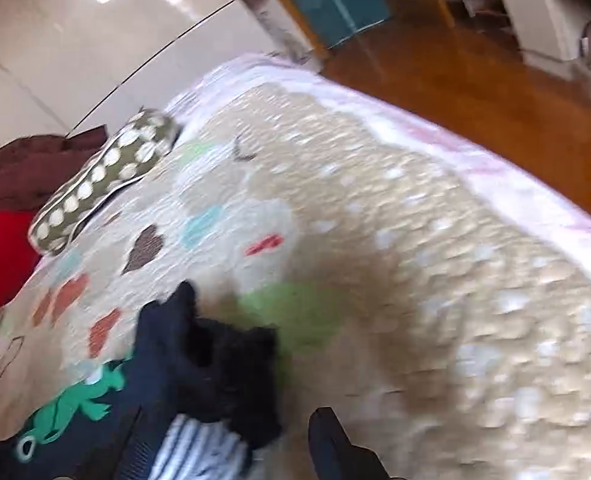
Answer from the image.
Is the spot at (64,147) in excess of 72 inches from the lens?
Nope

Which sits further from the lens, the spot at (337,145) or the spot at (441,406)? Use a full sentence.
Of the spot at (441,406) and the spot at (337,145), the one with the larger depth is the spot at (337,145).

Is the spot at (175,82) less than 40 inches from the camera?
Nope

In terms of distance to the camera, which is greater: the spot at (288,153) or the spot at (290,272)? Use a full sentence.
Of the two, the spot at (288,153) and the spot at (290,272), the farther is the spot at (288,153).

